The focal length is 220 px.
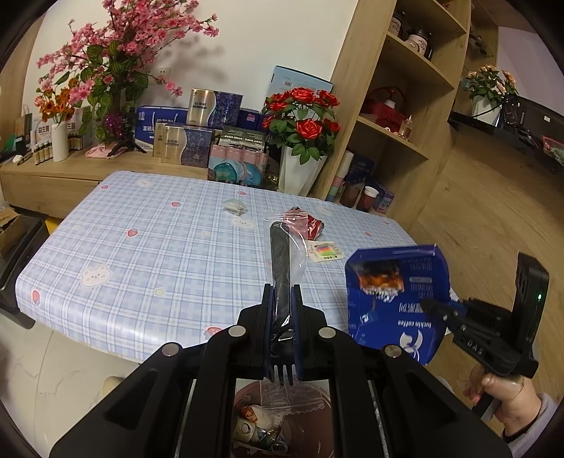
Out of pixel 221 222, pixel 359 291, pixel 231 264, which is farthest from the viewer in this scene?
pixel 221 222

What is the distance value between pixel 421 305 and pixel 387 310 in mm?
49

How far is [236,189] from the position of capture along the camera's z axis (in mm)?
693

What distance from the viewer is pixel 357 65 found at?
1.966ft

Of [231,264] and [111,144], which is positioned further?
[111,144]

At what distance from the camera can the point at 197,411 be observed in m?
0.04

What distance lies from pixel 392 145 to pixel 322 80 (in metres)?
0.51

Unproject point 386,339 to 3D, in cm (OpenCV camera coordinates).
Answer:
(14.2, 14.0, 24.1)

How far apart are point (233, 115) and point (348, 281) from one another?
778 millimetres

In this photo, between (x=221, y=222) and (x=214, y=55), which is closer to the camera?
(x=221, y=222)

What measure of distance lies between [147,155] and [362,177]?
3.544 ft

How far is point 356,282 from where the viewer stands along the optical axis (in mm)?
281

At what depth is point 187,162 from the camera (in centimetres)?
81.2

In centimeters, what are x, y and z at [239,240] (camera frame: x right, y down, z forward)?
(-9.3, 1.4, 49.0)

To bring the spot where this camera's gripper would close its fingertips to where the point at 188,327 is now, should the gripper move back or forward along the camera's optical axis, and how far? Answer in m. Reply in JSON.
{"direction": "forward", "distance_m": 0.153}

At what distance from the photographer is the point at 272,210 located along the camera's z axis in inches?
25.41

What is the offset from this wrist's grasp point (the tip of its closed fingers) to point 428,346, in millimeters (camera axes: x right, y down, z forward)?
(178, 101, 59)

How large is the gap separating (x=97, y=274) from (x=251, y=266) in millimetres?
312

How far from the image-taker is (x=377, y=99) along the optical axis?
2.718 ft

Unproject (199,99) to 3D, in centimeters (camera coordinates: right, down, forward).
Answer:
(-32.0, -53.4, 69.3)

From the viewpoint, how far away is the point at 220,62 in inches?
29.03

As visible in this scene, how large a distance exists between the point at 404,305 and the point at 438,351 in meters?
0.78

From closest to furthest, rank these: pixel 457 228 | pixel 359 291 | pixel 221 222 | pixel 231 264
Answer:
pixel 359 291, pixel 231 264, pixel 221 222, pixel 457 228

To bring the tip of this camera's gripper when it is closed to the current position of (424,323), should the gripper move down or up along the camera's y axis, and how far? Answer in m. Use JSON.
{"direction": "down", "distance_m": 0.074}

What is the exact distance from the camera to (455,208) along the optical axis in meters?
0.71

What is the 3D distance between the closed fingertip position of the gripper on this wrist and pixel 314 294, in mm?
308

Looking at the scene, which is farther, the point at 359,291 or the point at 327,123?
the point at 327,123
